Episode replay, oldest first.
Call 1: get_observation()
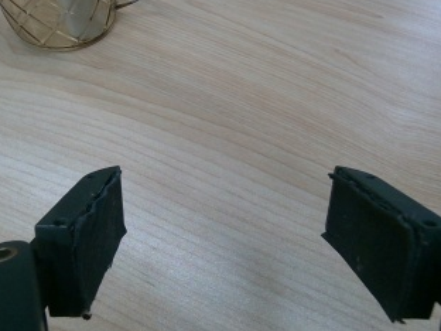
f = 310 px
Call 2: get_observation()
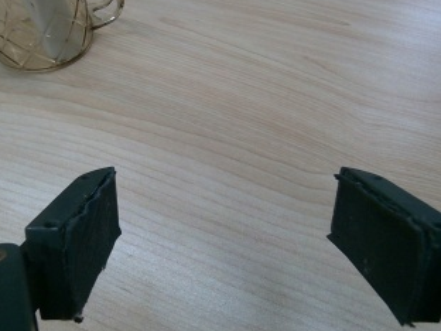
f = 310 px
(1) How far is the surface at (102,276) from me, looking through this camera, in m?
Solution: approx. 0.134 m
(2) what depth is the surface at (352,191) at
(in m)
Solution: approx. 0.088 m
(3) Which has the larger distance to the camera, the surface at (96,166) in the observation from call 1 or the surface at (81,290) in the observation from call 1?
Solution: the surface at (96,166) in the observation from call 1
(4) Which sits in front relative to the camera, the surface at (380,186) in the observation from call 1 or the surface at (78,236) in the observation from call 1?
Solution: the surface at (78,236) in the observation from call 1
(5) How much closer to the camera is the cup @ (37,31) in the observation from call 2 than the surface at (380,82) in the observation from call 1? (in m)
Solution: 0.030 m
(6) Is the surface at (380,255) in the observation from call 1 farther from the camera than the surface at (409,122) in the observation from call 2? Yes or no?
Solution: no
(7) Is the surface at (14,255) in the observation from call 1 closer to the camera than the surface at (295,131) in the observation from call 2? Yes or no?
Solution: yes
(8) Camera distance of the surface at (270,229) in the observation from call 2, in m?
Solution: approx. 0.153 m
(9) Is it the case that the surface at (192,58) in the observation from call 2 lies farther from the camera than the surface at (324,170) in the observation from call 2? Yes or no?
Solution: yes
